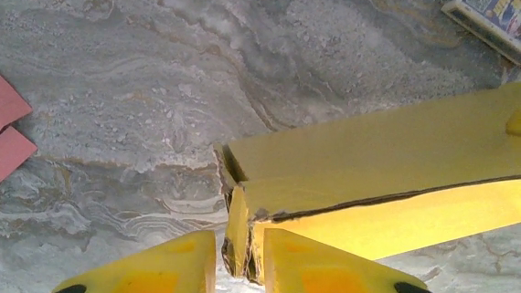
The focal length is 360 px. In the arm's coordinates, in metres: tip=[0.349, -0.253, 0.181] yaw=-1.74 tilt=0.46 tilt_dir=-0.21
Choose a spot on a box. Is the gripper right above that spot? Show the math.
Box: at (485, 6)
Where the gripper would land: (232, 166)
Offset right in the picture ~ 0.167 m
Offset up in the picture ~ 0.108 m
Picture right, in the arm's axes = (cos(yaw), sin(yaw)) = (cos(-1.74), sin(-1.74)) = (-0.168, -0.986)
Picture up, in the arm's axes = (-sin(yaw), cos(yaw)) = (0.986, -0.168)
Move = offset right * picture right + offset up * picture up = 0.167 * (-0.168, -0.986) + 0.108 * (0.986, -0.168) = (0.078, -0.183) m
New position = tip + move = (0.349, -0.253) + (0.078, -0.183) = (0.427, -0.436) m
Distance to move = sqrt(0.078**2 + (-0.183)**2) = 0.199 m
Lined up (within 0.02 m)? 0.199 >= 0.02, so no
